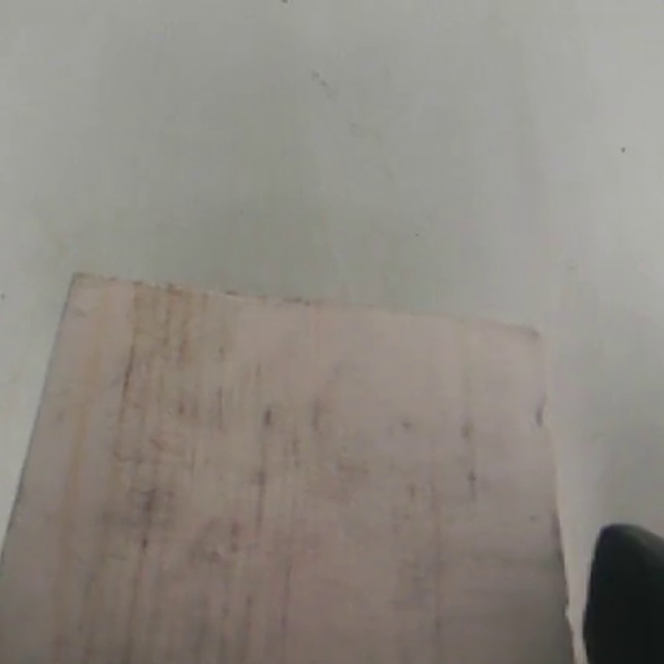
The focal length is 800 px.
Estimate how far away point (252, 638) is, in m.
0.107
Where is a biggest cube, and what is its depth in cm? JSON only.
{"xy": [297, 440], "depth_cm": 12.1}
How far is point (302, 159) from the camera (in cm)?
26.0
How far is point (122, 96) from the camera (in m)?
0.268
